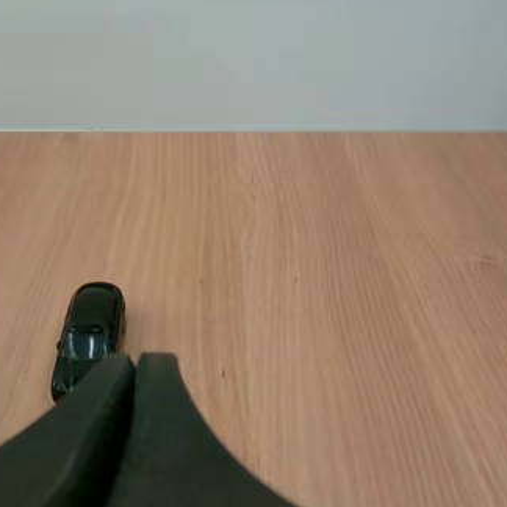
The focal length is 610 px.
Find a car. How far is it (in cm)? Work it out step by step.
Position in the image: (89, 337)
Opposite edges: (60, 337), (120, 349)
Apparent span = sqrt((120 - 60)**2 + (349 - 337)**2) = 61 px
Actual span ~ 2.8 cm
Depth = focal length * actual span / apparent span = 610 * 2.8 / 61 = 28.0 cm
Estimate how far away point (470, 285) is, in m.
0.335
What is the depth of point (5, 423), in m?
0.262
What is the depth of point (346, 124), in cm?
48.5
